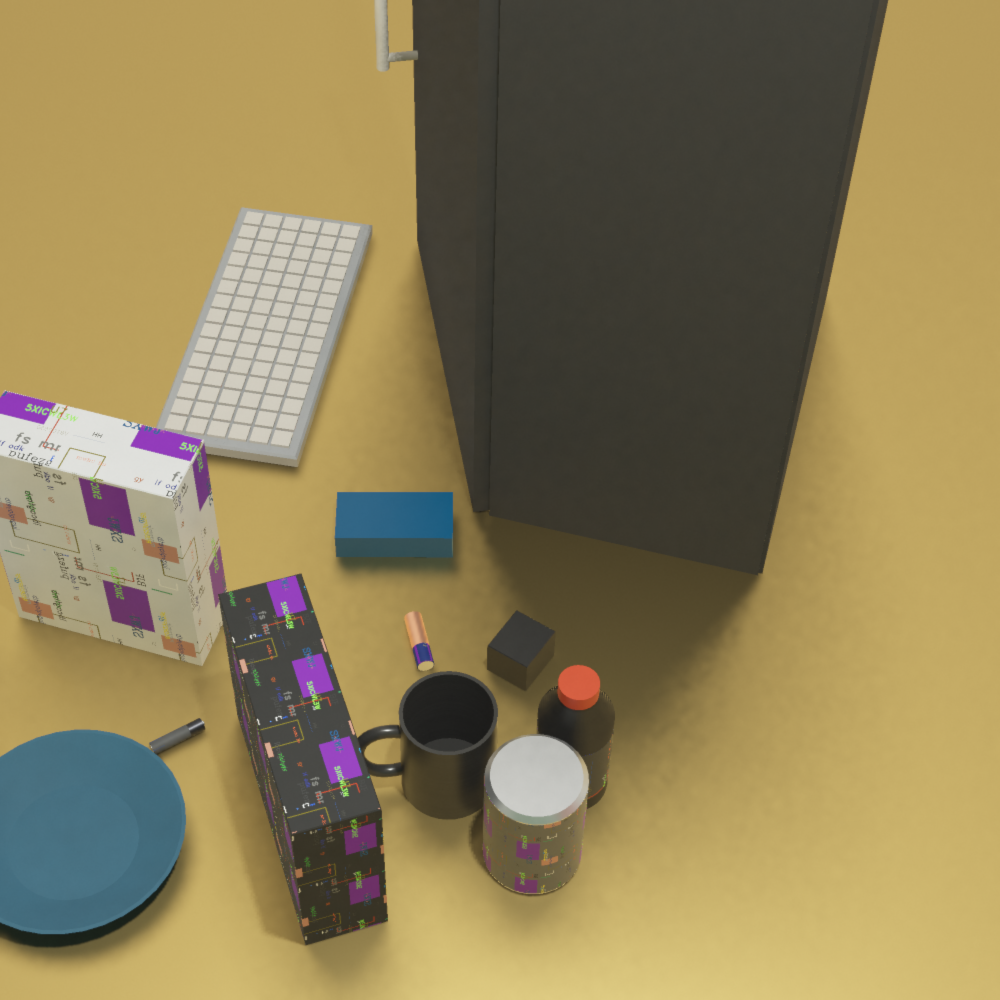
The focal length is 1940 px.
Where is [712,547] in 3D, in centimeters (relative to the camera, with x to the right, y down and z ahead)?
(17.6, 3.9, 160.9)

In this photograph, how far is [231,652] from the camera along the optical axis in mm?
1411

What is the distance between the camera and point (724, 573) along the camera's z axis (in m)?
1.622

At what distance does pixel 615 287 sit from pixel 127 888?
0.565m

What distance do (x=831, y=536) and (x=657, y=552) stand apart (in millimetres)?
150

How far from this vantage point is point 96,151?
194.2 centimetres

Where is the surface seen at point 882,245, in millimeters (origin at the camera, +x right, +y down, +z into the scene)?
(370, -246, 1877)

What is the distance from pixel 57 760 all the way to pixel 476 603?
35.8 cm

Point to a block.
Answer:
[394, 524]

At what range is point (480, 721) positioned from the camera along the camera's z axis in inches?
58.00

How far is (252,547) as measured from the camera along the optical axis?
163.0 centimetres

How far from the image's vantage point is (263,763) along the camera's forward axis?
4.485 ft

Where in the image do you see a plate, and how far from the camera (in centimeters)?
(84, 830), 145.4 centimeters

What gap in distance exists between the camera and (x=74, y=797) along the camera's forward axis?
57.92 inches

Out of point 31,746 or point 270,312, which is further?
point 270,312

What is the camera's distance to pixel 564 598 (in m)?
1.603

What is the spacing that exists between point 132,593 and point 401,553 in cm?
23.7

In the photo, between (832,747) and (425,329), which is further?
(425,329)

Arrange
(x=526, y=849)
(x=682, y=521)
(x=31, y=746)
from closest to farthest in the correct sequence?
1. (x=526, y=849)
2. (x=31, y=746)
3. (x=682, y=521)
